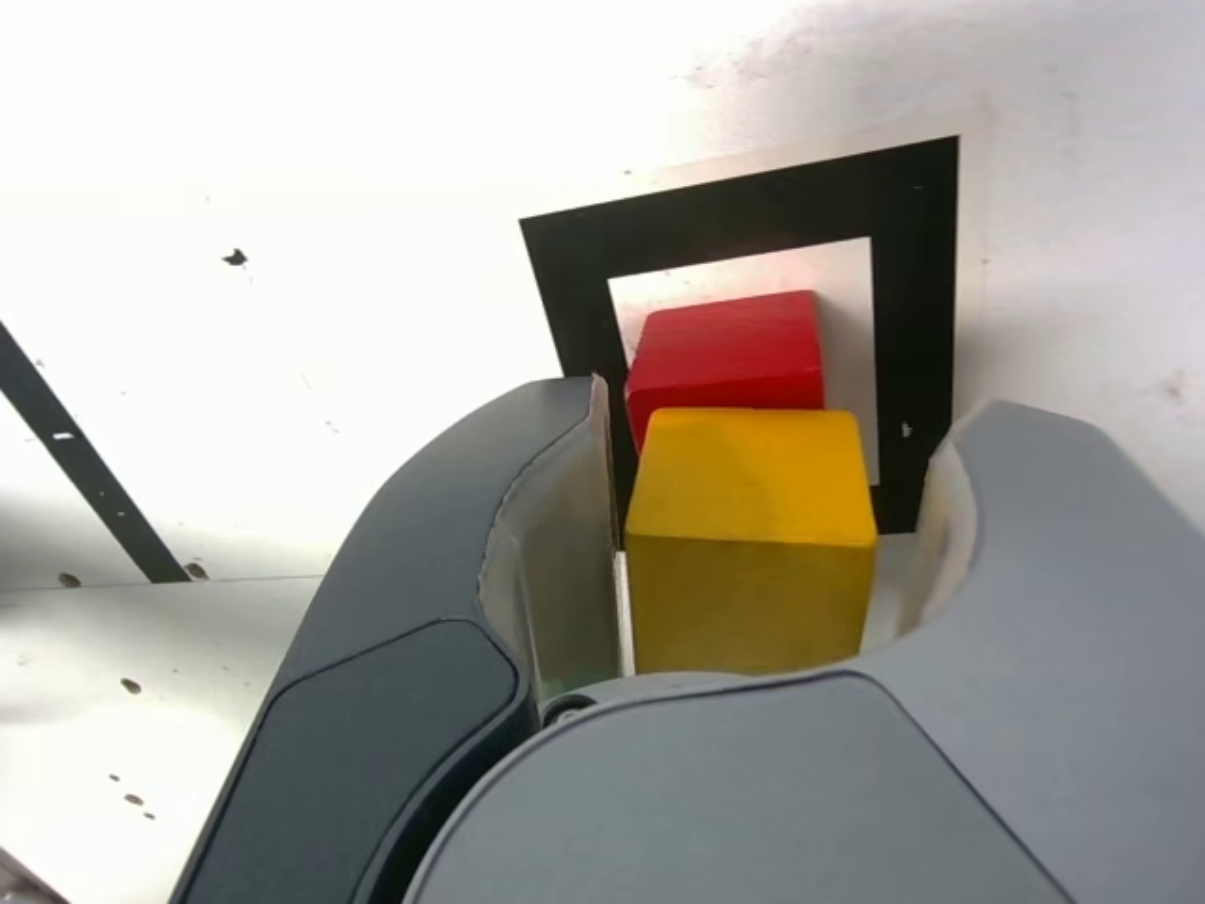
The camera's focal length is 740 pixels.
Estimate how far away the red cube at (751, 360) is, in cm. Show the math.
Real size ≈ 4.1 cm
Endpoints: (628, 385), (822, 346)
Size in the image = √((822 - 628)² + (385 - 346)²) = 198 px
Depth = focal length · real size / size in the image = 740 · 4.1 / 198 = 15.3 cm
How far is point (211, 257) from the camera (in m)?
0.197
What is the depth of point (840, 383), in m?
0.186
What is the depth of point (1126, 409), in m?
0.176
